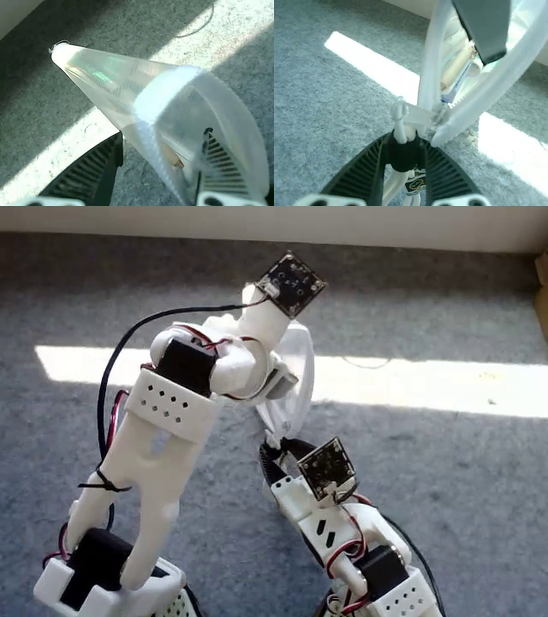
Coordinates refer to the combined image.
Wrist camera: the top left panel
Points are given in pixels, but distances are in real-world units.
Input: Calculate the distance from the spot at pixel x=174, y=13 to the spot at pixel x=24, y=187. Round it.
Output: 32 cm
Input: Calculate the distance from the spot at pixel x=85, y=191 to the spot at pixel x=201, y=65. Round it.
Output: 24 cm
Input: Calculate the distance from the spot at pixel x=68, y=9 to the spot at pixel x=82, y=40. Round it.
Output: 6 cm
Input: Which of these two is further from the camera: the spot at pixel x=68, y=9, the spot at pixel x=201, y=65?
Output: The spot at pixel x=68, y=9
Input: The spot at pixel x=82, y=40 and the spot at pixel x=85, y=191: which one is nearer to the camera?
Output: The spot at pixel x=85, y=191
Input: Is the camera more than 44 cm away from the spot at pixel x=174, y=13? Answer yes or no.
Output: No
